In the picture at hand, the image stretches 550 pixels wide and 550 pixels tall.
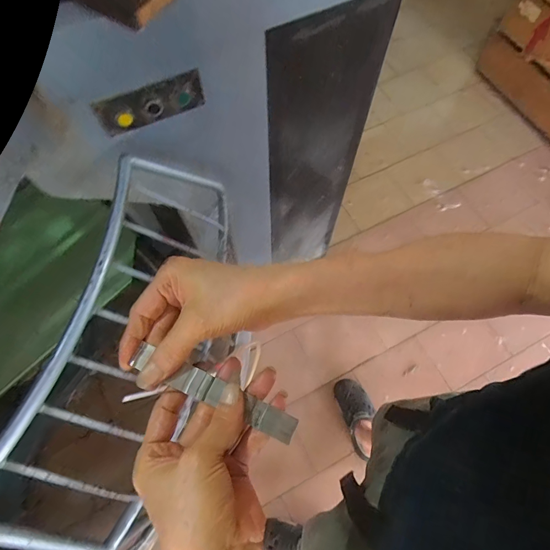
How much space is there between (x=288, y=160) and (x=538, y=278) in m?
0.681

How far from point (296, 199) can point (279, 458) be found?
3.057 ft

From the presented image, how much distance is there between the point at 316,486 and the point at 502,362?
832mm

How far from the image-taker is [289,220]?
113.9 cm

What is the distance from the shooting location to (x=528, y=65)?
178.5 cm

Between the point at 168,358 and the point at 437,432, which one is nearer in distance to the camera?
the point at 168,358

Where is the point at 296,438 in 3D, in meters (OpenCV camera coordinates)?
(0.081, 0.612, 1.365)

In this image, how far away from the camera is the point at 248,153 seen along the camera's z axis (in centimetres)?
77.9

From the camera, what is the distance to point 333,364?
1.457 meters

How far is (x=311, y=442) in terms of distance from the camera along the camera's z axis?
54.02 inches

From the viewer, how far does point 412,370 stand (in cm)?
143.6

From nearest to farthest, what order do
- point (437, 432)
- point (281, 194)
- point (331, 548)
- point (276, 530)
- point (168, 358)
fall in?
point (168, 358)
point (437, 432)
point (331, 548)
point (281, 194)
point (276, 530)

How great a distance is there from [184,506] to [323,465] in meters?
1.278

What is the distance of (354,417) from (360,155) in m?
1.209

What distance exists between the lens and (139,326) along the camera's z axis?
28.8 cm

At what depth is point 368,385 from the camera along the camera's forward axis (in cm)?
143.5

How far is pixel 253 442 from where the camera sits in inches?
11.09

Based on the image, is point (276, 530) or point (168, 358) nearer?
point (168, 358)

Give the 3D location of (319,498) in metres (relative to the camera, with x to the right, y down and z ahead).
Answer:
(0.158, 0.795, 1.301)

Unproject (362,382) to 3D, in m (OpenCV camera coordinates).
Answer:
(0.347, 0.426, 1.448)

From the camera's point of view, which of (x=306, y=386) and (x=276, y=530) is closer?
(x=276, y=530)

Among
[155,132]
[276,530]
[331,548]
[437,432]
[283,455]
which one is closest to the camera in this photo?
[437,432]

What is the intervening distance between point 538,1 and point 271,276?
2.127 meters
